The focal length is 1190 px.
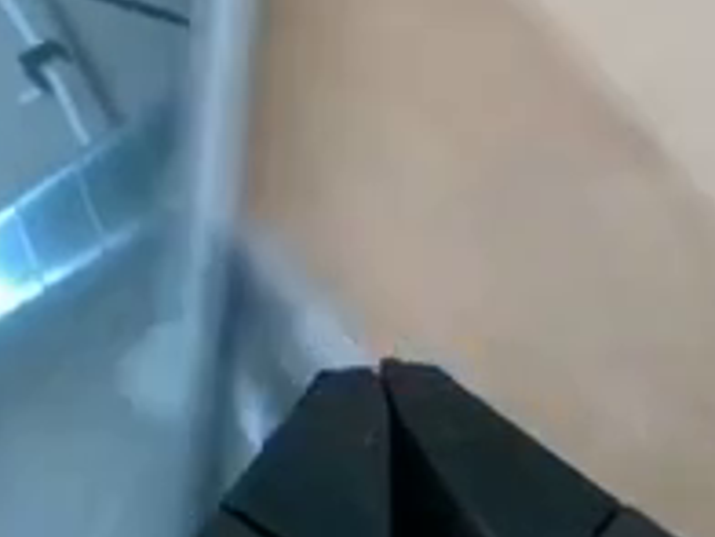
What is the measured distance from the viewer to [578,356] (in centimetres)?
11.8

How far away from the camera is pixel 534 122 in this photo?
12.6 cm

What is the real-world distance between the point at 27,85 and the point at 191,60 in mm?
20

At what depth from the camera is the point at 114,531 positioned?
11.8cm

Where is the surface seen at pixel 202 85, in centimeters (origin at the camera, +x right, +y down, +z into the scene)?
(-1.7, -2.0, 12.9)

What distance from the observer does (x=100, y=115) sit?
13.1 centimetres

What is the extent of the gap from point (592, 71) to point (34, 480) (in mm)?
72

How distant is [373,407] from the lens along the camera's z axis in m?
0.097

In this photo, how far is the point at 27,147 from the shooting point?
0.431 feet

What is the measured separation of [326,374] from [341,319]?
0.67 inches

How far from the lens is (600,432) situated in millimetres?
116

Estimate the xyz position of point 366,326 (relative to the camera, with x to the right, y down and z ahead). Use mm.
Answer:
(1, 6, 121)

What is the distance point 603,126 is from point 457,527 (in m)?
0.059

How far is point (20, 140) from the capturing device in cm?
13.2

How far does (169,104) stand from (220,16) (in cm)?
1.2

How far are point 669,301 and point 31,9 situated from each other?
7.8 centimetres

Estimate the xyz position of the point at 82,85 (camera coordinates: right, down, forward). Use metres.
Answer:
(-0.032, -0.021, 0.132)

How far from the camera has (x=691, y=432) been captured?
115 mm
